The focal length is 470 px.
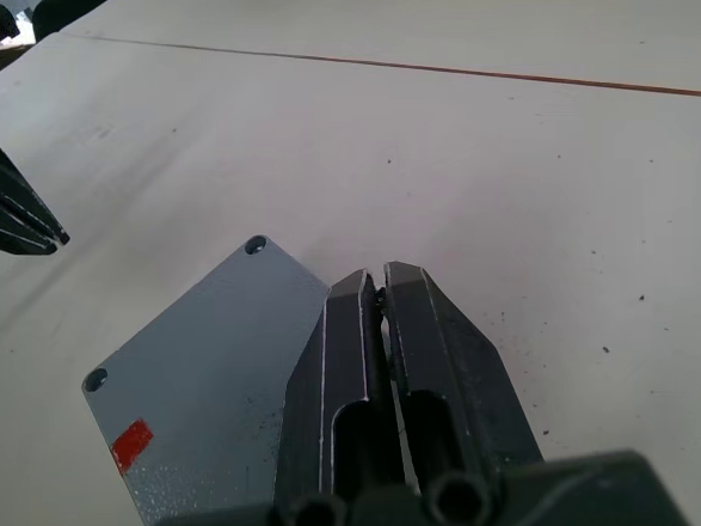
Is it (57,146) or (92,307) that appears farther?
(57,146)

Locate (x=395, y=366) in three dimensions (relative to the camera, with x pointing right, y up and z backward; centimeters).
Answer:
(0.7, -1.5, -7.0)

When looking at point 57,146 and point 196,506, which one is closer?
point 196,506

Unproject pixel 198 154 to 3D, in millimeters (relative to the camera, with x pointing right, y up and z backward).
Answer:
(-89, 64, -272)

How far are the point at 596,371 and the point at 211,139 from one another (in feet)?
0.774

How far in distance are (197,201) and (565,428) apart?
0.640ft

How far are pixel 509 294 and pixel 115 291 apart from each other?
172 mm

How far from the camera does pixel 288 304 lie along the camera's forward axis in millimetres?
124

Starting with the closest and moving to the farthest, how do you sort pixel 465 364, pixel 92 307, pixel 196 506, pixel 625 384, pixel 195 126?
1. pixel 465 364
2. pixel 196 506
3. pixel 625 384
4. pixel 92 307
5. pixel 195 126

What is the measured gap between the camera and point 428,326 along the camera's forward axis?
2.84 inches

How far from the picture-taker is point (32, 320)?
21.1 cm

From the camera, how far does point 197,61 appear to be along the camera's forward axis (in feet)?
1.155

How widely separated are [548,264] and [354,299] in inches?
4.29

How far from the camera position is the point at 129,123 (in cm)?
31.4

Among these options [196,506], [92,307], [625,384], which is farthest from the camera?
[92,307]

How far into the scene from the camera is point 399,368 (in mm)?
69

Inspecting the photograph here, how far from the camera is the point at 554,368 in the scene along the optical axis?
0.485 ft

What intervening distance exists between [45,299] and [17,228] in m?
0.084

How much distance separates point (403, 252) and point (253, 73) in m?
0.204

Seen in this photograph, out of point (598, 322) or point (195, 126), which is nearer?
point (598, 322)

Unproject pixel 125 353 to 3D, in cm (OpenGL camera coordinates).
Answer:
(-6.1, -2.4, -12.6)

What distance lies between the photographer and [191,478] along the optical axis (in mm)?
99

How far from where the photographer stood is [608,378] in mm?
144
